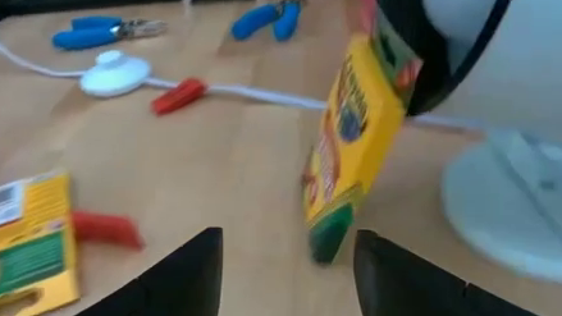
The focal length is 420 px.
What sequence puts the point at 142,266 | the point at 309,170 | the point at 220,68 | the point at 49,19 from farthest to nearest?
the point at 49,19
the point at 220,68
the point at 309,170
the point at 142,266

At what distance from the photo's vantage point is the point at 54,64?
0.473 meters

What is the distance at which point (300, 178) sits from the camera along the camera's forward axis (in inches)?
11.18

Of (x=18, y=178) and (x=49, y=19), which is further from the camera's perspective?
(x=49, y=19)

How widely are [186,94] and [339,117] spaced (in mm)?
194

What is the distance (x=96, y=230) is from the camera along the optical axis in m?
0.240

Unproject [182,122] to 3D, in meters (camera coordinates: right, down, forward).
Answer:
(-0.085, -0.031, 0.351)

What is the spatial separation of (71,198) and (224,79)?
18.8 cm

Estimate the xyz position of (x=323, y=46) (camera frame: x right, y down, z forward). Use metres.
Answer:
(0.044, -0.119, 0.452)

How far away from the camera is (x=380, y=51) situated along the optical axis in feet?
0.636

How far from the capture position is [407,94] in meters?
0.163

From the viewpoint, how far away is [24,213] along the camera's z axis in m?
0.253

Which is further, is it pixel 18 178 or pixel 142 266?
pixel 18 178

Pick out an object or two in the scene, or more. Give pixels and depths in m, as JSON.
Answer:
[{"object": "leaning crayon box", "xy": [350, 143], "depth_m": 0.195}]

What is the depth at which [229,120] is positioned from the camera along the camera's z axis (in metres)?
0.346

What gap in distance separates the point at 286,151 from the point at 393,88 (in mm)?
143

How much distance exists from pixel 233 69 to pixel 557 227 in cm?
30.4

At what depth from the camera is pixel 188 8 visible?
598 millimetres
